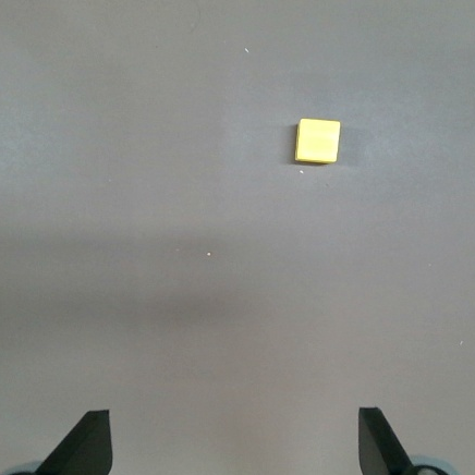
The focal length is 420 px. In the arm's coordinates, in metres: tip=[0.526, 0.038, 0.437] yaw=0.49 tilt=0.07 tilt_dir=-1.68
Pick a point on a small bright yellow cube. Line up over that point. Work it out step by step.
Small bright yellow cube: pixel (317, 135)
Spot straight below the gripper: (265, 251)
Gap right in the image ≈ 0.068 m
Gap up in the image ≈ 0.149 m
Image right, in the arm's axes = (cos(yaw), sin(yaw)) = (cos(0.49), sin(0.49)) = (0.882, 0.471)
Image up, in the arm's axes = (-sin(yaw), cos(yaw)) = (-0.471, 0.882)
Move = gap right × image right + gap up × image up = 0.068 × (0.882, 0.471) + 0.149 × (-0.471, 0.882) = (-0.010, 0.163) m
Target = tip + move = (0.526, 0.038) + (-0.010, 0.163) = (0.516, 0.201) m
Distance to move = √((-0.010)² + 0.163²) = 0.163 m
Already lined up (within 0.02 m)? 0.163 ≥ 0.02, so no
